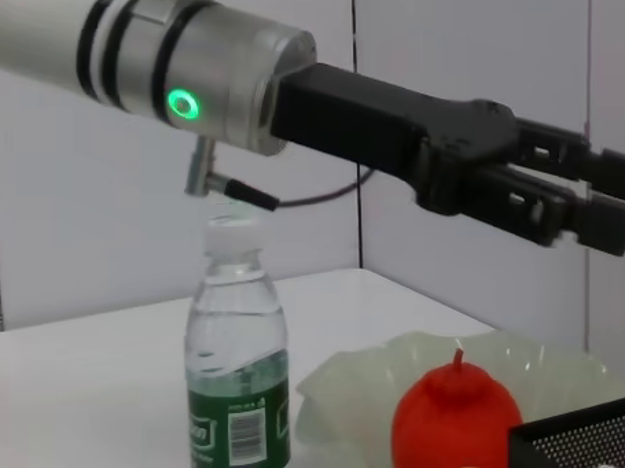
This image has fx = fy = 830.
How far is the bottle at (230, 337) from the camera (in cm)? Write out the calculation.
Real size ~ 5.8 cm
Edges: (184, 338), (285, 336)
Size in pixels = sqrt((285 - 184)**2 + (338 - 336)**2) = 101 px
Distance = focal length * real size / size in pixels = 830 * 5.8 / 101 = 47.7 cm
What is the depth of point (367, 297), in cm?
90.9
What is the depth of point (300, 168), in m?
0.98
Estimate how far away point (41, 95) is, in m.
0.83
